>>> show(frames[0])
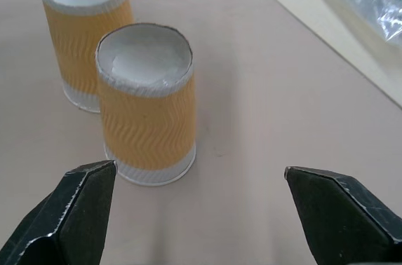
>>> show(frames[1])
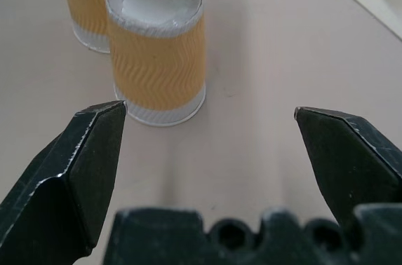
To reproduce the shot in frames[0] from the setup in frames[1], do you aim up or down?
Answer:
up
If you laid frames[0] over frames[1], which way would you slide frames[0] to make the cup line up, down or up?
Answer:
up
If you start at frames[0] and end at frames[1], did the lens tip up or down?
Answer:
down
